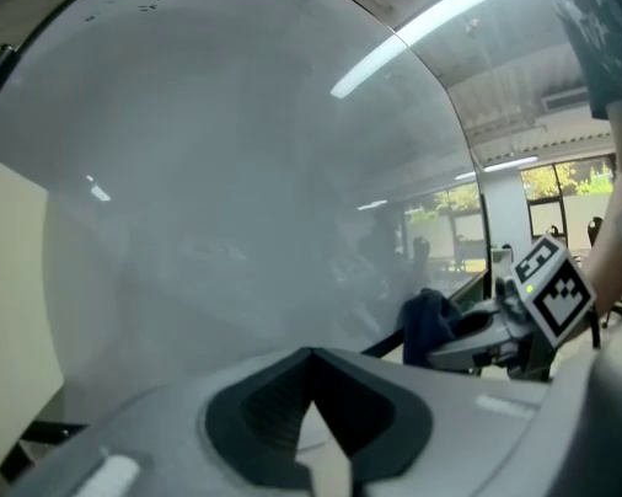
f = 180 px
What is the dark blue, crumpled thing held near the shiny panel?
A cloth
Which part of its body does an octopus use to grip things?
An octopus grips things with the suckers on its arms.
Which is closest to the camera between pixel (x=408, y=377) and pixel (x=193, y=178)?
pixel (x=408, y=377)
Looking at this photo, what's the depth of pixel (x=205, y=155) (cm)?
about 12.2 cm
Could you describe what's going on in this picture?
A wide-angle camera on a gripper faces a large, glossy grey-white panel that reflects the room's lights and windows. On the right, another gripper device with black-and-white markers holds some dark blue fabric near the panel, with a person's arm beside it. Behind them is a bright room with windows looking out on greenery.
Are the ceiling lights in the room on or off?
On
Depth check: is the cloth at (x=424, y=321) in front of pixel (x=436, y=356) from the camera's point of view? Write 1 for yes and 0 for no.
0
